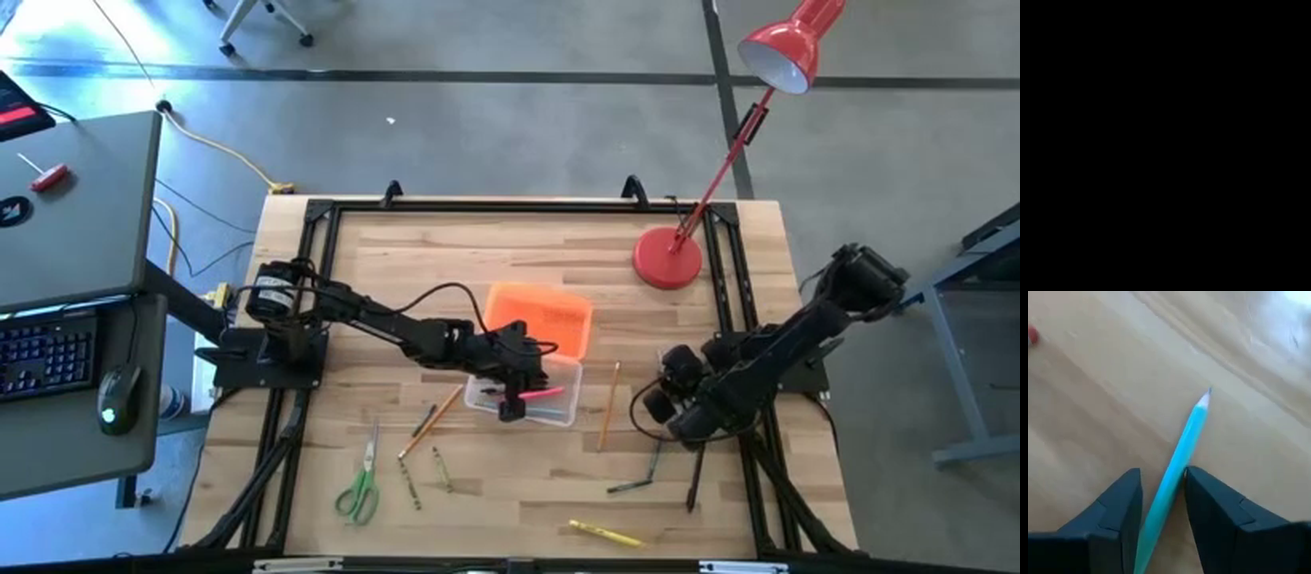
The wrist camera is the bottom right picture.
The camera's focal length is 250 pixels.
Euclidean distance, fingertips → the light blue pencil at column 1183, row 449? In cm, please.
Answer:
2 centimetres.
